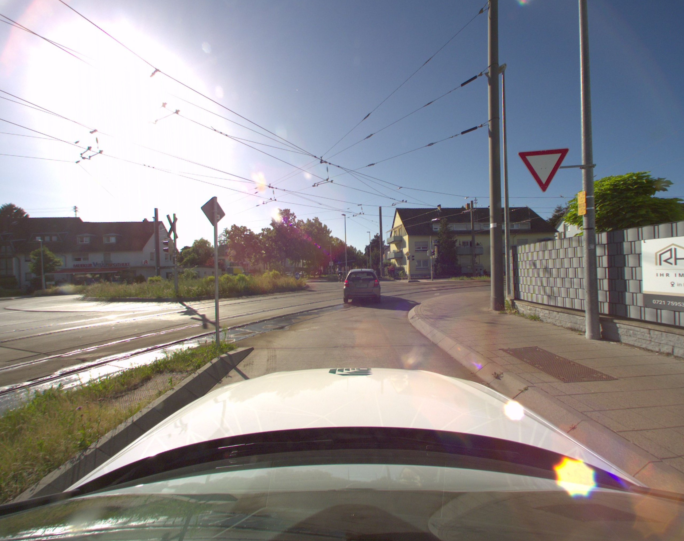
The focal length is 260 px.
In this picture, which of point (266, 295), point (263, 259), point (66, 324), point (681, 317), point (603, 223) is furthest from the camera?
point (263, 259)

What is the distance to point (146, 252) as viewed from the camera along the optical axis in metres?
41.5

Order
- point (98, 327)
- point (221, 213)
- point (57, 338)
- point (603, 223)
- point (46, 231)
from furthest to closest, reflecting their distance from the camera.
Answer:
point (46, 231)
point (98, 327)
point (57, 338)
point (603, 223)
point (221, 213)

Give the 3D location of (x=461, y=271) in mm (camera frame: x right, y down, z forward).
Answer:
(16624, 173, 35502)

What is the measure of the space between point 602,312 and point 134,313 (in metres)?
13.8

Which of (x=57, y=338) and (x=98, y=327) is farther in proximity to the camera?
(x=98, y=327)

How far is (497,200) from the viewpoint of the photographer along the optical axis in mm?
7341

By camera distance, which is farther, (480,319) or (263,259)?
(263,259)

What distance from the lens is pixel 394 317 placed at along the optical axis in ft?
26.6

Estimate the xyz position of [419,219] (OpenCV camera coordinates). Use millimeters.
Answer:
(12859, -8232, 42434)

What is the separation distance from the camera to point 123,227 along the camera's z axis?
4375cm

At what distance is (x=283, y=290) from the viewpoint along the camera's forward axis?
18.1 m

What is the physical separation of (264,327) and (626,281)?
755 centimetres

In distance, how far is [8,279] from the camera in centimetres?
3644

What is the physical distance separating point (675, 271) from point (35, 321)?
15927 millimetres

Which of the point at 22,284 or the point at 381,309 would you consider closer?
the point at 381,309

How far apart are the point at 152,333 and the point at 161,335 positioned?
408 mm

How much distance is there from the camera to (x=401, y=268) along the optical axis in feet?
139

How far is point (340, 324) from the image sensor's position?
288 inches

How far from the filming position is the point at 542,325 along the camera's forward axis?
540 cm

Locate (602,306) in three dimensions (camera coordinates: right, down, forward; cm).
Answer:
(459, 63, 447)

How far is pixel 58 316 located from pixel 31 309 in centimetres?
319

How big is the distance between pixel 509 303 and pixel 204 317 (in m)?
9.51
